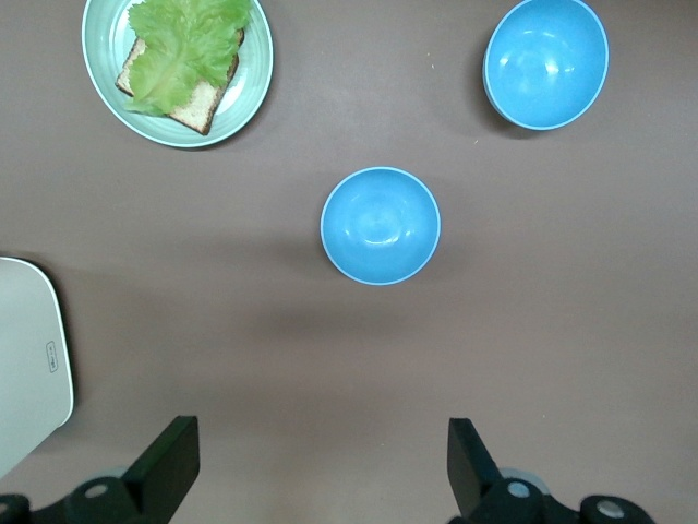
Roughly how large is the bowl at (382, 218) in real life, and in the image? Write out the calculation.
Physical span ≈ 13.4 cm
Edge pixels: (321, 225), (440, 225)
Apparent span = 440 - 321 = 119 px
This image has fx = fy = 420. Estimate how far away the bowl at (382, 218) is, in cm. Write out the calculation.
Distance from the camera = focal length * physical span / apparent span = 420 * 13.4 / 119 = 47.3 cm
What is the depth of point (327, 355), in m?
0.567
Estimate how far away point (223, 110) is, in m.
0.484
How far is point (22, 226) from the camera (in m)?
0.511
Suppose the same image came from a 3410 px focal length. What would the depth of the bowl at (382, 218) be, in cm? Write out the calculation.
Distance from the camera = focal length * physical span / apparent span = 3410 * 13.4 / 119 = 384.0 cm
